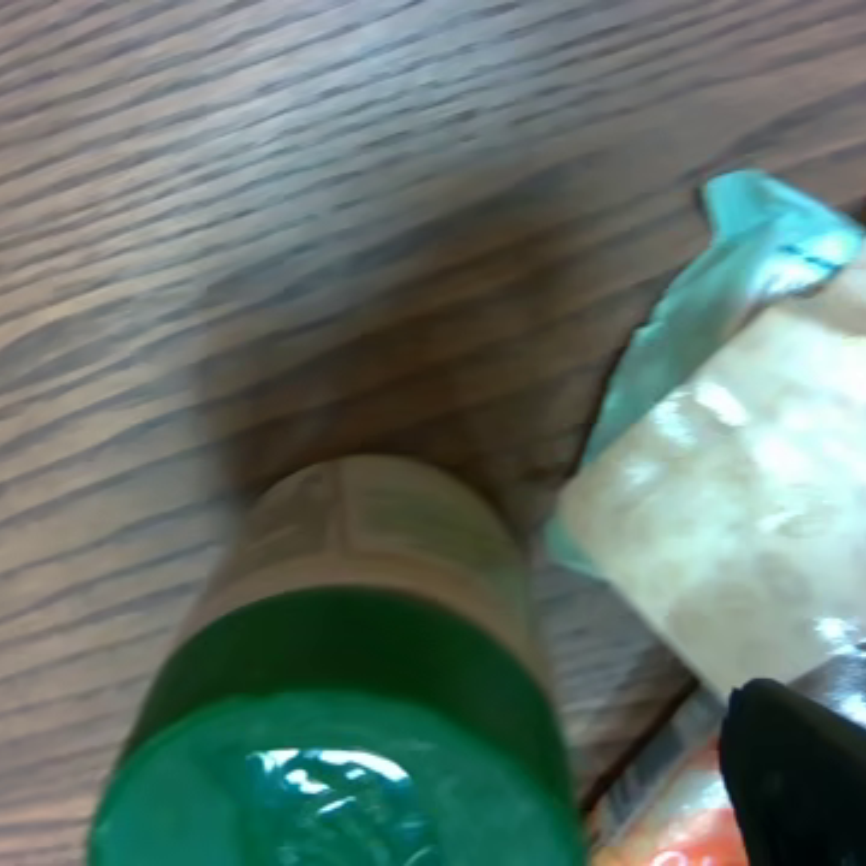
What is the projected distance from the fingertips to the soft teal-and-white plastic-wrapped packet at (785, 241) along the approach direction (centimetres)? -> about 7.0 centimetres
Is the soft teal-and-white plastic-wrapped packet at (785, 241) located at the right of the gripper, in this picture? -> yes
